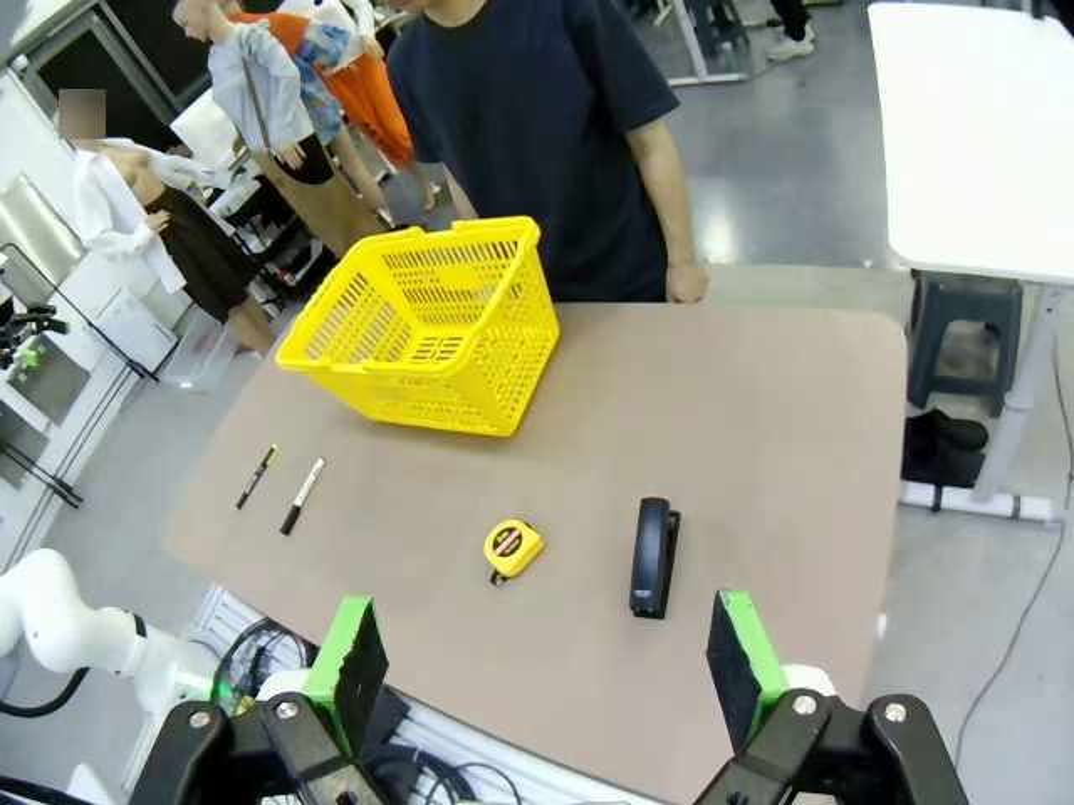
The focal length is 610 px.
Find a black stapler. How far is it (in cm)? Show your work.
Pixel: (658, 524)
Opposite edges: (645, 615), (662, 499)
Size in pixels = √((662 - 645)² + (615 - 499)²) = 117 px
True size ≈ 11.6 cm
Distance from the camera = focal length × true size / size in pixels = 610 × 11.6 / 117 = 60.5 cm
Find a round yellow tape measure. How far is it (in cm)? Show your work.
Pixel: (512, 544)
Opposite edges: (493, 564), (529, 527)
Size in pixels = √((529 - 493)² + (564 - 527)²) = 52 px
True size ≈ 5.9 cm
Distance from the camera = focal length × true size / size in pixels = 610 × 5.9 / 52 = 69.2 cm
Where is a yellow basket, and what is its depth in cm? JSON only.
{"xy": [430, 331], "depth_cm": 100.2}
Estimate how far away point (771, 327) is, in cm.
73.1
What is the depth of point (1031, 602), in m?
1.08
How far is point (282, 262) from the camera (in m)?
3.22
